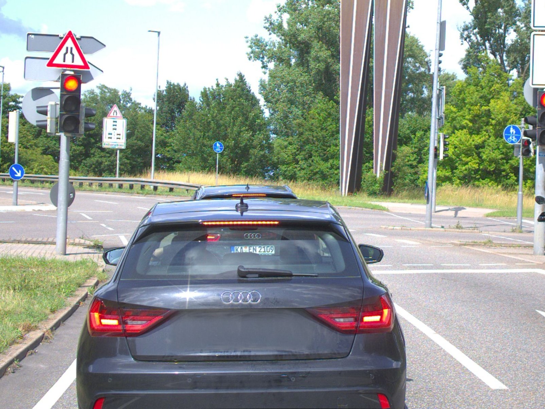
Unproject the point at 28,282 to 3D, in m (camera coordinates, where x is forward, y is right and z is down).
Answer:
(15.31, -3.18, 1.01)

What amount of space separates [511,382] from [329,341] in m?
3.57

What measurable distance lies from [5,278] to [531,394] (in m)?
9.13

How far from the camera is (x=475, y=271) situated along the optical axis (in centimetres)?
1889

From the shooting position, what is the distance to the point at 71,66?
2214cm

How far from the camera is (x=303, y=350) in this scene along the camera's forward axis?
5.70 meters

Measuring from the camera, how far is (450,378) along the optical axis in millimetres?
8976

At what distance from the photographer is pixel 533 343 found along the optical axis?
11081mm

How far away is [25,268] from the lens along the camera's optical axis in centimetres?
1768

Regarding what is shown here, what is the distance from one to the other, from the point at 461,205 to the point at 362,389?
1966 inches

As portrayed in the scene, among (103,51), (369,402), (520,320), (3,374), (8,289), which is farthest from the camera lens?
(103,51)

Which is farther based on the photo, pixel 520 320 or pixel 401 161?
pixel 401 161

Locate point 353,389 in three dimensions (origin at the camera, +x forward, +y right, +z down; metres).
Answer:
(5.75, 0.40, 0.90)

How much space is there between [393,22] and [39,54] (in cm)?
4389

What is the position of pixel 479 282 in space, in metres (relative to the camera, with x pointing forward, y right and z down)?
(17.14, 3.04, 1.14)

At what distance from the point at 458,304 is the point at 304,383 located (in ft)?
28.9

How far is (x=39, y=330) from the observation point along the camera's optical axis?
1121cm

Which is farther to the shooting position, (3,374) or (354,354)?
(3,374)

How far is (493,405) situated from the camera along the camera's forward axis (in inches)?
314

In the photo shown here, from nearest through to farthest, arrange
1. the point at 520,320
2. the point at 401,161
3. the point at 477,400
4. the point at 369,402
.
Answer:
the point at 369,402
the point at 477,400
the point at 520,320
the point at 401,161

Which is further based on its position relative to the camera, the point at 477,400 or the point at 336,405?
the point at 477,400

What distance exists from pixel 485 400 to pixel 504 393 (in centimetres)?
28

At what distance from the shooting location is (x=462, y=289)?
16.1m
